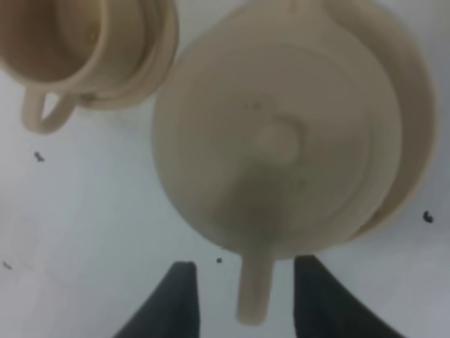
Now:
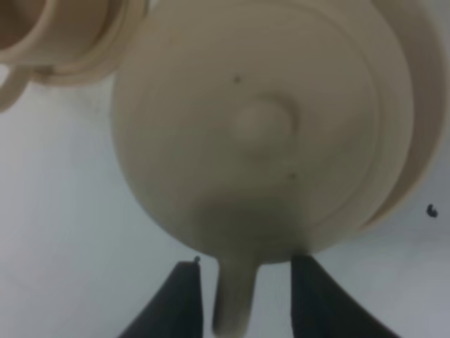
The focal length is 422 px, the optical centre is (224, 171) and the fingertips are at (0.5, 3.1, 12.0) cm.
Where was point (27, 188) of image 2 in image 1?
[70, 198]
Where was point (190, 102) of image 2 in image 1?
[217, 123]
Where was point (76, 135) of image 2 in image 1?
[115, 152]
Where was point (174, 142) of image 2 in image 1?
[204, 155]
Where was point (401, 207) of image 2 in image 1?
[400, 213]
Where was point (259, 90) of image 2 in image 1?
[272, 113]
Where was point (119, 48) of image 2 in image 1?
[153, 77]
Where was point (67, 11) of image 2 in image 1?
[114, 49]
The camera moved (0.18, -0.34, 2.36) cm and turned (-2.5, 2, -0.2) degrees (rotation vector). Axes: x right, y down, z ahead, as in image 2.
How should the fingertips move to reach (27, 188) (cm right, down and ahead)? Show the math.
Same point in image 1: (70, 198)
Lens distortion: small
Without the rotation = (70, 198) rotated by (2.5, -2, 0.2) degrees = (53, 179)
Parallax in x = 53 - 27 = 26 px
Pixels from centre = 53 - 224 = -171 px
Depth = (focal length * move right - pixels from centre * move ahead) / parallax = (422 * 0.18 - (-171) * 2.36) / 26 = (75.96 - (-403.56)) / 26 = 479.52 / 26 = 18.4 cm
Right of the camera = (x - centre x) * depth / focal length = (27 - 224) * 18.4 / 422 = -8.6 cm
Down from the camera = (y - centre y) * depth / focal length = (188 - 171) * 18.4 / 422 = 0.7 cm
Offset = (right, down, depth) - fingertips = (-8.6, 0.7, 18.4) - (0.5, 3.1, 12.0) = (-9.1, -2.4, 6.4) cm
Would the fingertips close on that exact spot? no
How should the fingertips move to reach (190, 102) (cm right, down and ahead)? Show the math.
Same point in image 1: (217, 123)
Lens distortion: small
Without the rotation = (217, 123) rotated by (2.5, -2, 0.2) degrees = (202, 104)
Parallax in x = 202 - 190 = 12 px
Pixels from centre = 202 - 224 = -22 px
Depth = (focal length * move right - pixels from centre * move ahead) / parallax = (422 * 0.18 - (-22) * 2.36) / 12 = (75.96 - (-51.92)) / 12 = 127.88 / 12 = 10.7 cm
Right of the camera = (x - centre x) * depth / focal length = (190 - 224) * 10.7 / 422 = -0.9 cm
Down from the camera = (y - centre y) * depth / focal length = (102 - 171) * 10.7 / 422 = -1.7 cm
Offset = (right, down, depth) - fingertips = (-0.9, -1.7, 10.7) - (0.5, 3.1, 12.0) = (-1.4, -4.8, -1.3) cm
Would the fingertips close on that exact spot? no
